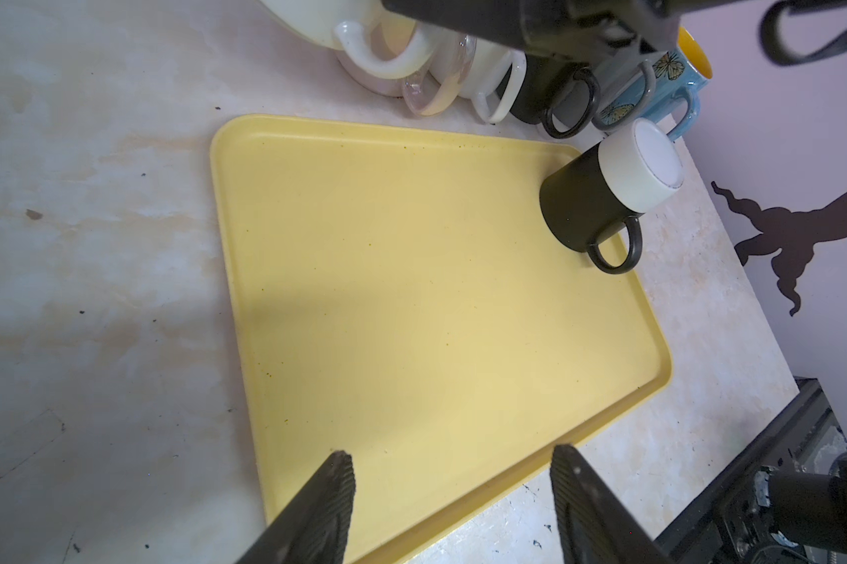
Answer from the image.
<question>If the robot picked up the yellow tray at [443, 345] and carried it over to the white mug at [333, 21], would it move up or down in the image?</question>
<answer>up</answer>
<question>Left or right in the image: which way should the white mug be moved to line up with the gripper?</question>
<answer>right</answer>
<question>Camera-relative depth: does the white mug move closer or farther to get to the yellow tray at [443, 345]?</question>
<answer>farther</answer>
